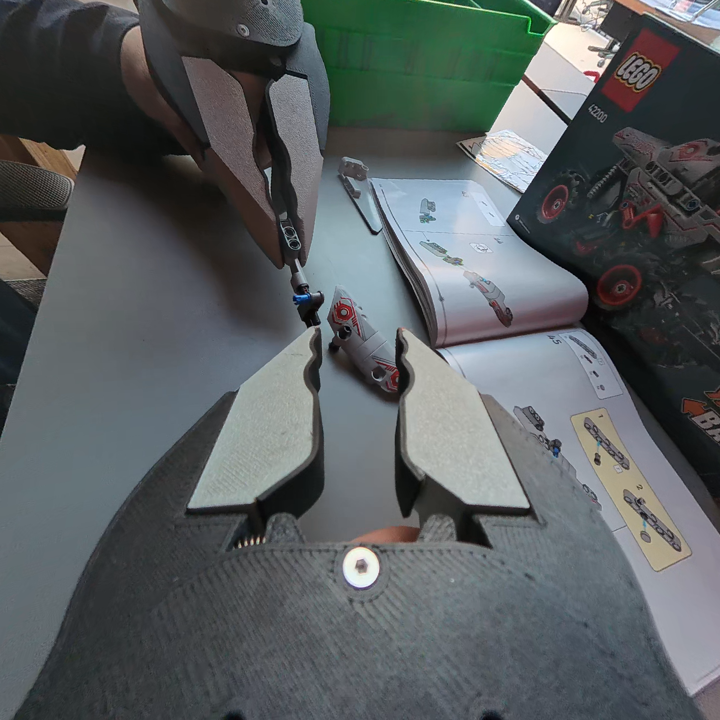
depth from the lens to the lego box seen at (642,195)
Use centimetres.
19.1
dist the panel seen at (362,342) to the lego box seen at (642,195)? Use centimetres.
20.1
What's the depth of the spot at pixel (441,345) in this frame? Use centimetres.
20.9
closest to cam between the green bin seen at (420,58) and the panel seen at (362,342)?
panel
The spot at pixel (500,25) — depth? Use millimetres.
285
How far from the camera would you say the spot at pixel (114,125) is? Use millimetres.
230
